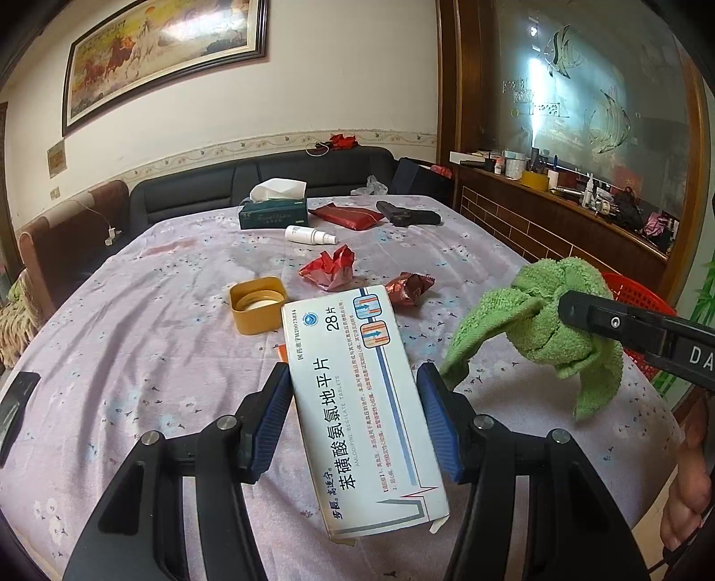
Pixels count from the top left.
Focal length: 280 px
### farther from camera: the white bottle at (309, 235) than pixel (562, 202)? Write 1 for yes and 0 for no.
0

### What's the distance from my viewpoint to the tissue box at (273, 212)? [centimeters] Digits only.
52.5

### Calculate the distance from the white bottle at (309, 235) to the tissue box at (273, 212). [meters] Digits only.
0.121

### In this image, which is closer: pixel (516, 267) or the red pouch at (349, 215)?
pixel (516, 267)

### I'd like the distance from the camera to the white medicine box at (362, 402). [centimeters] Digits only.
10.5

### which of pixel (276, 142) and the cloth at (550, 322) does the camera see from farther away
pixel (276, 142)

